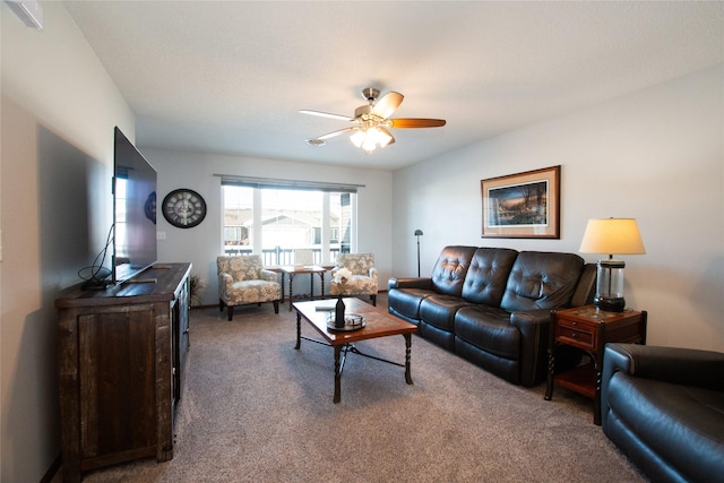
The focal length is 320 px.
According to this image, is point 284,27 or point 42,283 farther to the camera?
point 284,27

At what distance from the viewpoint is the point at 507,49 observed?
2.04 m

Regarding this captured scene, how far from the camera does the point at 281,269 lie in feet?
16.3

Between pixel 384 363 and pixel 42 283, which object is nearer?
pixel 42 283

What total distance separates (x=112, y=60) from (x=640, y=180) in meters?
4.15

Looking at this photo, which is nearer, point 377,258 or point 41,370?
point 41,370

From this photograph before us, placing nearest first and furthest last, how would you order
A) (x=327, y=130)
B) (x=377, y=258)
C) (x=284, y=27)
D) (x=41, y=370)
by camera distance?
(x=41, y=370), (x=284, y=27), (x=327, y=130), (x=377, y=258)

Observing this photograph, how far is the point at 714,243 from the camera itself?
7.36 ft

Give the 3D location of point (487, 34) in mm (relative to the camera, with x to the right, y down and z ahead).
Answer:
(744, -1232, 1885)

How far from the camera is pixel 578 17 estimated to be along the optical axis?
1.74m

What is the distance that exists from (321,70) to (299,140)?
6.22 ft

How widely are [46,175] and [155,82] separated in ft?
4.51

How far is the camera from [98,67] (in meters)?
2.20

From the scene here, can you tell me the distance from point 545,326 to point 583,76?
75.2 inches

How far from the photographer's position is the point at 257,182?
5.19m

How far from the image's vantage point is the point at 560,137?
3.23m

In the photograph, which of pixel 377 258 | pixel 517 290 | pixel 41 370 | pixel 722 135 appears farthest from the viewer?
pixel 377 258

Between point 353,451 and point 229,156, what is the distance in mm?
4582

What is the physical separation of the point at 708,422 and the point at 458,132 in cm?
322

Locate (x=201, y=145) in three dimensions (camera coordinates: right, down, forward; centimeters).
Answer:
(-221, -133, 437)

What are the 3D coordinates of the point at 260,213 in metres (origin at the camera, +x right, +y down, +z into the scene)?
(-1.70, -0.48, 5.33)

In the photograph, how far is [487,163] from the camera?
405 centimetres

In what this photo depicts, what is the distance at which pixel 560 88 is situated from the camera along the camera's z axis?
2602 millimetres
